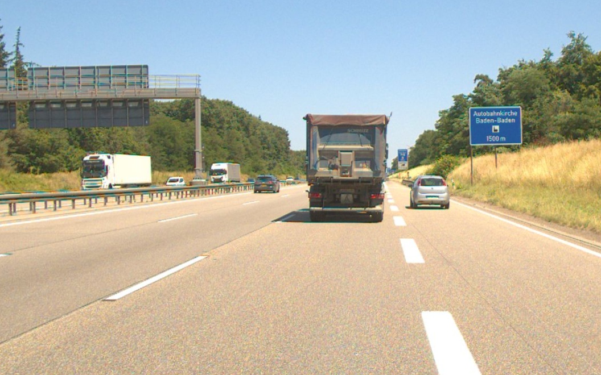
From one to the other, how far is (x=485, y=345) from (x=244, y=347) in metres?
2.19

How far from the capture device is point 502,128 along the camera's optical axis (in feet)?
225

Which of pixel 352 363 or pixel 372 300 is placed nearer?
pixel 352 363

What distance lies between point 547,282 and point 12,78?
66.2 m

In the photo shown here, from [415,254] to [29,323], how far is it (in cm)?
1007

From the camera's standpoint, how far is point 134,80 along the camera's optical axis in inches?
2809

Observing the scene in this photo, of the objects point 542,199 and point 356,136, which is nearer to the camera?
point 356,136

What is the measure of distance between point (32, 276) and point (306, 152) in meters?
14.7

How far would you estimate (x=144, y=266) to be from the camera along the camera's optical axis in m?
15.5

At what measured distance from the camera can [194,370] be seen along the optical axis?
7.35 m

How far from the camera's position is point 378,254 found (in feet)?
59.4

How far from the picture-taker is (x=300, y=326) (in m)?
9.37

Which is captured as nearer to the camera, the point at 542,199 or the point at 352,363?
the point at 352,363

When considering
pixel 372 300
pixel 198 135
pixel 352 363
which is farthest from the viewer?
pixel 198 135

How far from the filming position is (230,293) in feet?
39.4

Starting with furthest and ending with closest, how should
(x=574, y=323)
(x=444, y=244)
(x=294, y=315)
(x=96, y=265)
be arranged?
(x=444, y=244)
(x=96, y=265)
(x=294, y=315)
(x=574, y=323)

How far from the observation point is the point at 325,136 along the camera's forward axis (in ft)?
92.2

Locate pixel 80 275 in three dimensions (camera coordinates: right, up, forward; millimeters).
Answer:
(-3300, -1266, 14174)

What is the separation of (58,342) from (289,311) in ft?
8.93

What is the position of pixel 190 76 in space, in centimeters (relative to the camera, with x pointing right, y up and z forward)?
(-832, 806, 7088)

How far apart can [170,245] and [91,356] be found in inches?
483

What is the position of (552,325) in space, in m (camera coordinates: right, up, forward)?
(2.60, -1.37, 9.35)

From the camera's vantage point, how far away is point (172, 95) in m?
71.1
